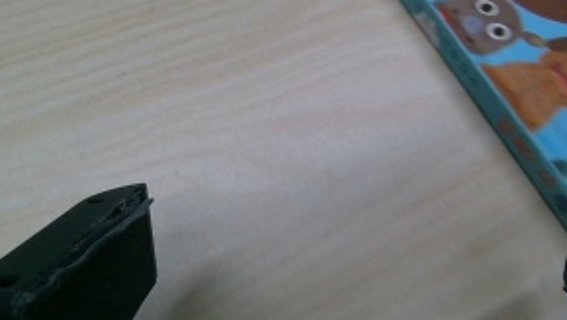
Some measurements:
Report the point-to-point distance between the surface at (507, 176) and the surface at (79, 34). Use cm. Return JSON.
=> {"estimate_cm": 14.3}
Report the point-to-point distance between the surface at (274, 71) and the surface at (110, 20). Use cm. Return JSON.
=> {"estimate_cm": 6.1}
Report the point-to-point distance between the surface at (413, 149) and the surface at (347, 192). Use cm. Return JSON.
=> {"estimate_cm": 2.3}
